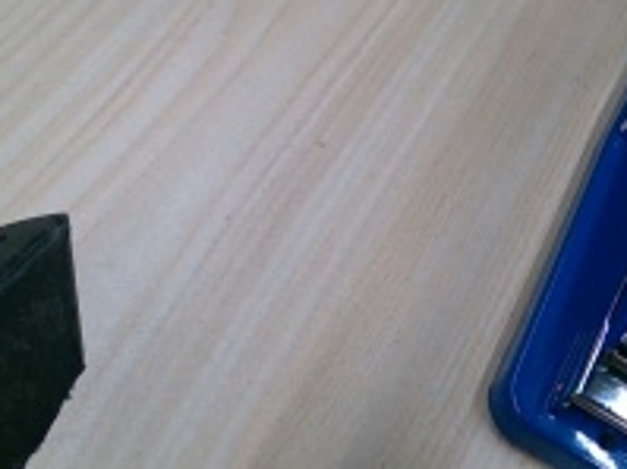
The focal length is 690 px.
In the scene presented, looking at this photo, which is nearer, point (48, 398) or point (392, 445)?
point (48, 398)

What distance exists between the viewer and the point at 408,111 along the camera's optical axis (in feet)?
0.635

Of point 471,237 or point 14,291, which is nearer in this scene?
point 14,291

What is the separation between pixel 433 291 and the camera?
0.168m

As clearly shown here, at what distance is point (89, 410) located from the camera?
0.151 m

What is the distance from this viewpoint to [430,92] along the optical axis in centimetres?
19.7

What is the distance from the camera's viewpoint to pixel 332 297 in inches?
6.53

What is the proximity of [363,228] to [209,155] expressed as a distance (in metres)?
0.046

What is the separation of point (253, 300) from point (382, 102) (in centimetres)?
7.0

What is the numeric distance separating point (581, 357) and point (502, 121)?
7.6 cm

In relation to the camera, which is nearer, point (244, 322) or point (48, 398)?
point (48, 398)

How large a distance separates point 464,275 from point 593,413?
4.6 centimetres

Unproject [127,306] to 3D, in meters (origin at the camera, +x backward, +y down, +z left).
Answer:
(-0.163, 0.017, 0.044)

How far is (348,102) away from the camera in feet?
0.638

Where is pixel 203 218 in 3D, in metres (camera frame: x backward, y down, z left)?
(-0.175, -0.004, 0.028)

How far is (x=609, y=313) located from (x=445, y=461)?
0.048m

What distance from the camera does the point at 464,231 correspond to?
176 millimetres

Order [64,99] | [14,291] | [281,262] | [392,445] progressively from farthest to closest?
[64,99]
[281,262]
[392,445]
[14,291]

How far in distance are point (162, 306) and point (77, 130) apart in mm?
58

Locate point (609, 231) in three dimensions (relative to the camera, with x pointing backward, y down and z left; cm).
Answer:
(-16.5, -0.1, -7.2)

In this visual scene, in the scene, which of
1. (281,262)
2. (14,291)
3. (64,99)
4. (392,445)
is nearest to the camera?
(14,291)

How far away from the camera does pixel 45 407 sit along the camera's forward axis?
88 millimetres

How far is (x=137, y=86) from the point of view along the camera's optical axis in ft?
0.638
